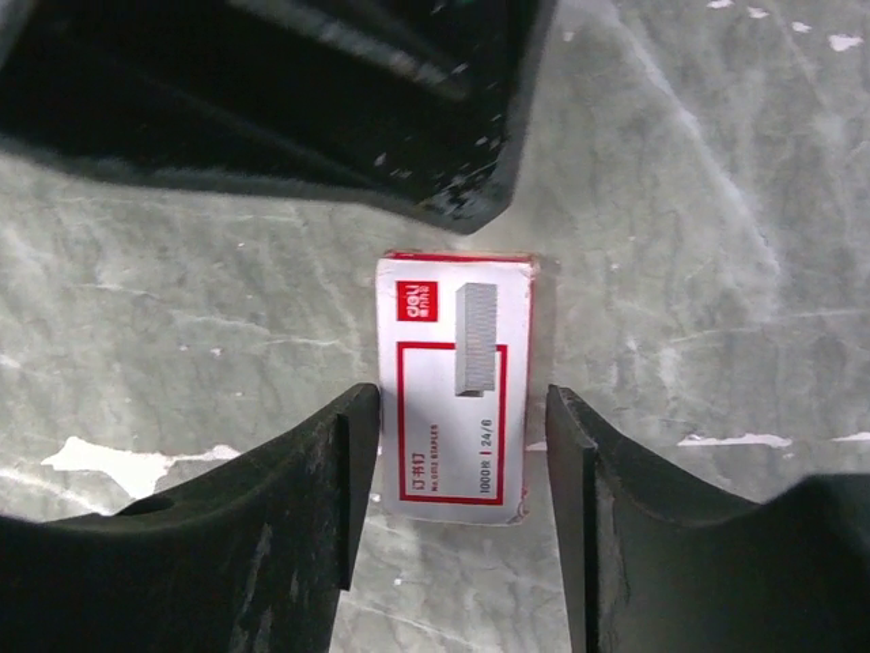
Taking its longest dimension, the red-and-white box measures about 0.070 m.
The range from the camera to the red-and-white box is 0.140 m.
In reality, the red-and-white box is 0.036 m wide.
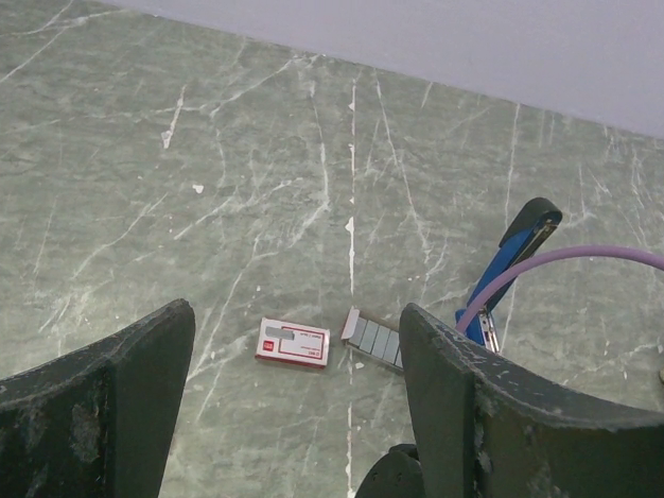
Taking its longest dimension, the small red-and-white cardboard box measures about 0.068 m.
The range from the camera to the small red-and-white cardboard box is 0.441 m.
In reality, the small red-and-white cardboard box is 0.038 m wide.
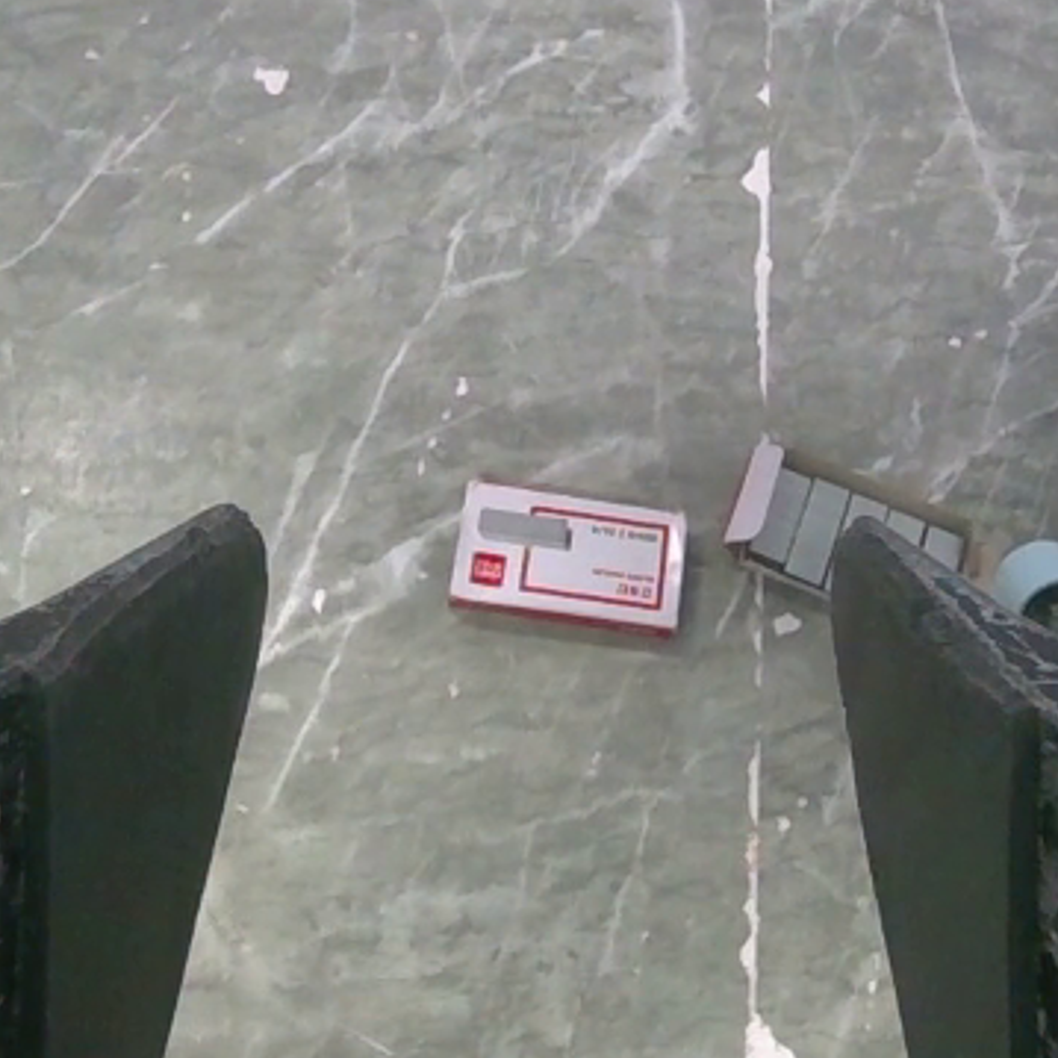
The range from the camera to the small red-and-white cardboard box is 0.386 m.
